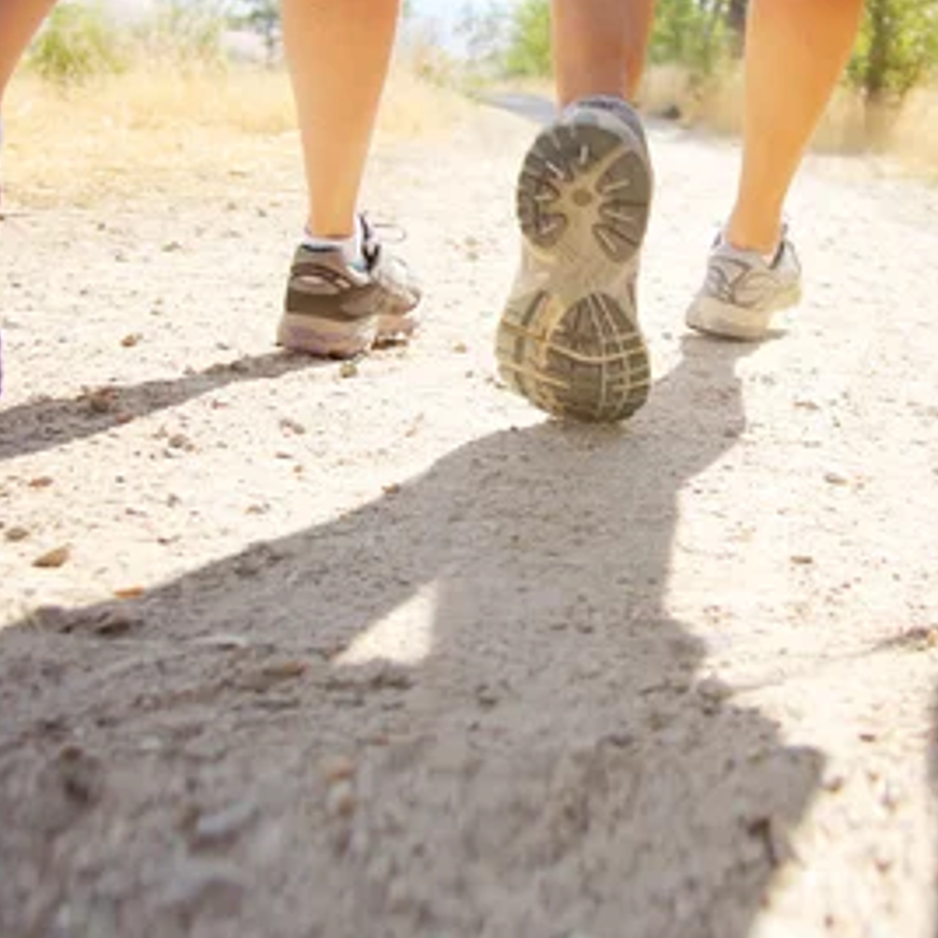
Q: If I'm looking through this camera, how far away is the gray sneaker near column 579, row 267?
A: approximately 118.2 centimeters
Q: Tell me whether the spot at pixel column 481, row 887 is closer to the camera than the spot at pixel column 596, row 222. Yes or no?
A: yes
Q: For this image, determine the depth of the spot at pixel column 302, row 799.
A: approximately 74.9 centimeters
